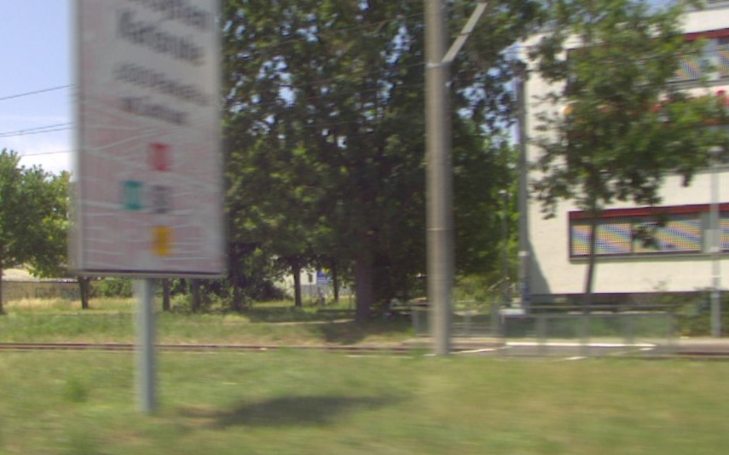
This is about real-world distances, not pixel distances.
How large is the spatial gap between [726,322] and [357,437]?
18263mm

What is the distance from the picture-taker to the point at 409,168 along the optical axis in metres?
27.1

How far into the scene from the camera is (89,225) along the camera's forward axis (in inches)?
301

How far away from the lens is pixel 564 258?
3592 centimetres

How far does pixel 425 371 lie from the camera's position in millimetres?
11577

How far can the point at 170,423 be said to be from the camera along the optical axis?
680cm

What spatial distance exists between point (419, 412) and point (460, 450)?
1.79 meters

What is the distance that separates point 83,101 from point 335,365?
6.22 m

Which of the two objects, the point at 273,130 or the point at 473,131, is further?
the point at 473,131

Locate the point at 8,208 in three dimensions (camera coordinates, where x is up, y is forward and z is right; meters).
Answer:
(1.24, 48.65, -21.63)

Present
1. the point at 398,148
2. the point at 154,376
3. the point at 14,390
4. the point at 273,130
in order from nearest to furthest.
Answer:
the point at 14,390 → the point at 154,376 → the point at 398,148 → the point at 273,130

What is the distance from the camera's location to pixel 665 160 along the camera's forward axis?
25.5 m

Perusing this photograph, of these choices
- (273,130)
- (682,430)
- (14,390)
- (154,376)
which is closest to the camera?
(682,430)

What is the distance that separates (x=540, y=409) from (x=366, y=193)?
63.5ft

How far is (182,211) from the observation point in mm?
9038

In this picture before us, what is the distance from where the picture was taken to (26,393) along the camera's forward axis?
9760 mm

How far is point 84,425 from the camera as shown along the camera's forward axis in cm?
671

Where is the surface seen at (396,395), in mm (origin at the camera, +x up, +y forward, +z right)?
(-1854, 9642, 345)

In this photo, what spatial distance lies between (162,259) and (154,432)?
2257 mm

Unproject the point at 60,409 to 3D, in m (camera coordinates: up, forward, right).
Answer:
(-1.86, 8.48, -3.25)

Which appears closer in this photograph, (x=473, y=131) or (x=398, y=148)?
(x=398, y=148)

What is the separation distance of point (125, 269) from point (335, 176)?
1757 centimetres

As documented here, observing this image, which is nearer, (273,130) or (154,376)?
(154,376)
